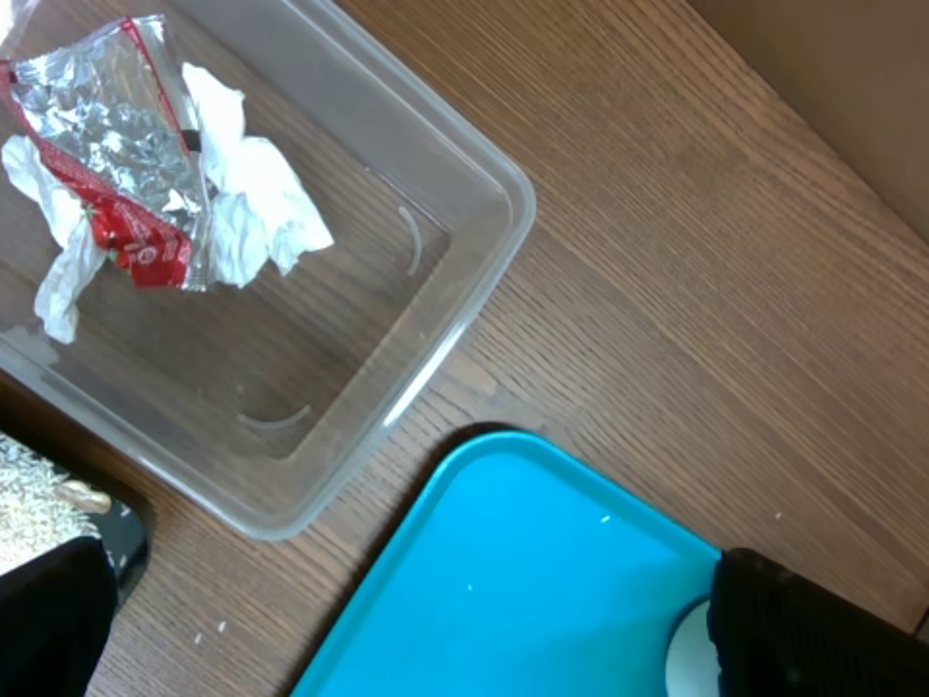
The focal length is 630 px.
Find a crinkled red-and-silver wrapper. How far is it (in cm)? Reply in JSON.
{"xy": [95, 95], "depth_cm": 27.1}
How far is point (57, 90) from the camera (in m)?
0.263
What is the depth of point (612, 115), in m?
0.375
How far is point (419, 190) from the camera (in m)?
0.347
